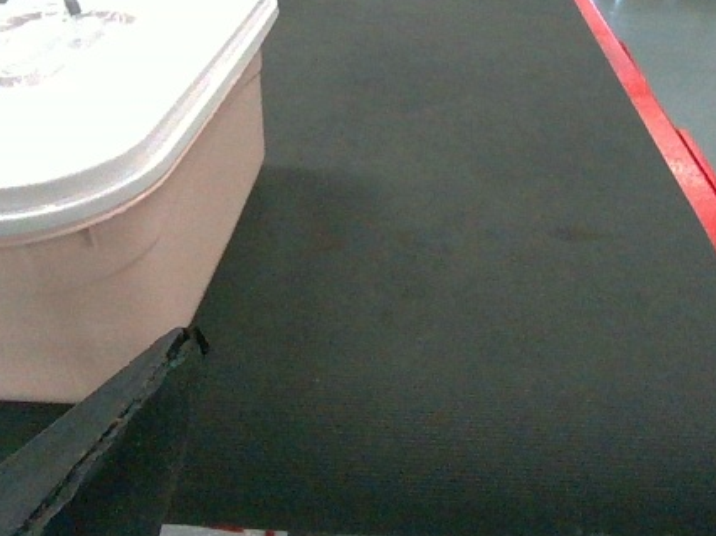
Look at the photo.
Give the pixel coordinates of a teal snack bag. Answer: I don't see the teal snack bag anywhere in the frame.
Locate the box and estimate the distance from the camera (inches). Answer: (47, 264), 11 inches
